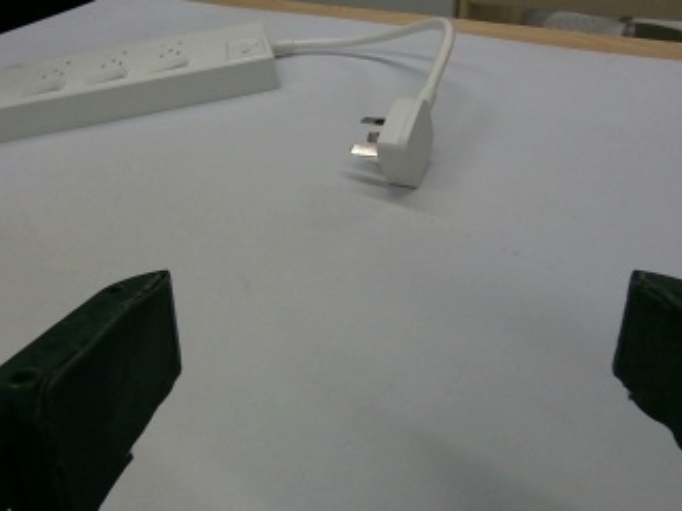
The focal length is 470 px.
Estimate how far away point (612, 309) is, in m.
0.17
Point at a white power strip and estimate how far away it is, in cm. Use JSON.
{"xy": [94, 88], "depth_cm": 32.0}
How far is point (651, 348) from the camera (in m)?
0.08
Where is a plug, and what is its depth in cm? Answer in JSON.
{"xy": [399, 143], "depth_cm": 21.5}
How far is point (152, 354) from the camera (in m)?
0.08
